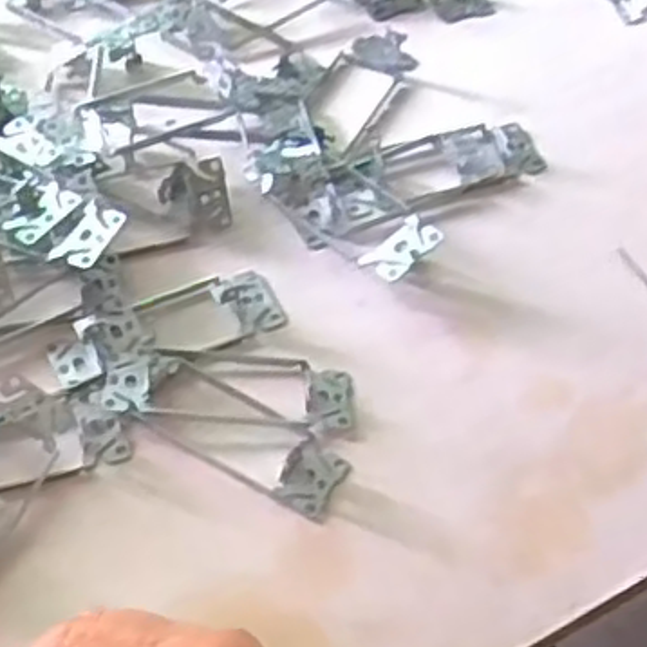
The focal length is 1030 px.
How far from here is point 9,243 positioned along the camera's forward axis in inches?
17.57

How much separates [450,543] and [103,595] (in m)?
0.142

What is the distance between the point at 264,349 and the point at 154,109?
16.0 cm

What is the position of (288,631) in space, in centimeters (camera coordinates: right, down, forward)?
(-1.3, 11.7, 38.0)

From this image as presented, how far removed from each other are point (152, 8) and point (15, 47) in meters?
0.081

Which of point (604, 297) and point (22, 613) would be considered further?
point (604, 297)

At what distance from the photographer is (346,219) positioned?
0.512 meters

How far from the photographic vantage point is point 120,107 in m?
0.517

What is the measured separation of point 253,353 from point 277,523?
8.3 centimetres

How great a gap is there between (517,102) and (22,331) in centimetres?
29.3

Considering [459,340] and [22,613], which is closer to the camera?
[22,613]

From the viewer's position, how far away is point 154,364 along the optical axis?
443mm

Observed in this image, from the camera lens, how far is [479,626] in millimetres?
399

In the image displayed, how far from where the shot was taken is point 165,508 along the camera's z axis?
409mm

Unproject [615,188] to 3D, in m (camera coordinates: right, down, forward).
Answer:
(0.141, -0.063, 0.549)

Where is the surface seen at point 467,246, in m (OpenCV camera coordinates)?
(0.066, -0.034, 0.513)

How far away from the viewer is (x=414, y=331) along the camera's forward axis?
0.479 m

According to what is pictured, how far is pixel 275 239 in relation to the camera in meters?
0.501

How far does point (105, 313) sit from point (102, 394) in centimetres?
4.5

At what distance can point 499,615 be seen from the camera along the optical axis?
15.86 inches
